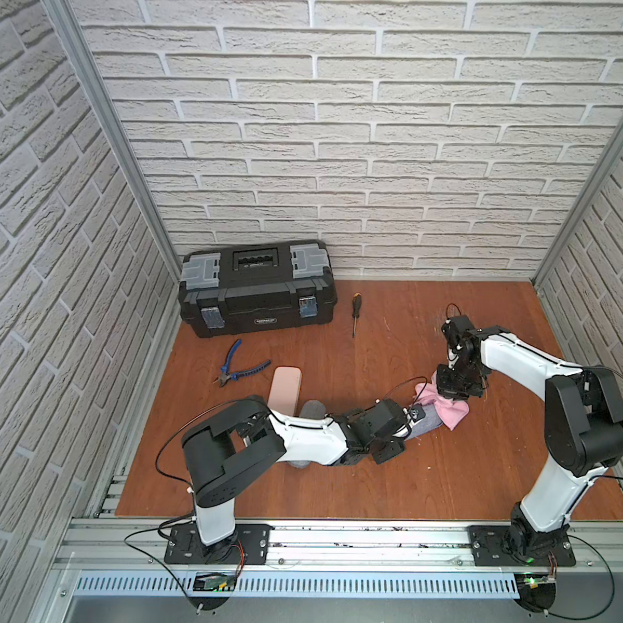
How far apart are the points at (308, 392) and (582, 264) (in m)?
0.840
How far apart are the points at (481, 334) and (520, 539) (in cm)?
36.7
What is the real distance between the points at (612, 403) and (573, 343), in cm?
66.5
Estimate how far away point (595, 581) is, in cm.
72.3
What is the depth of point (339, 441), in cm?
61.9
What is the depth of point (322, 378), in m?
0.996
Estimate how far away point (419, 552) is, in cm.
74.9
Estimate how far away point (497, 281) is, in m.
1.229
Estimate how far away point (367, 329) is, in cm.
110.8
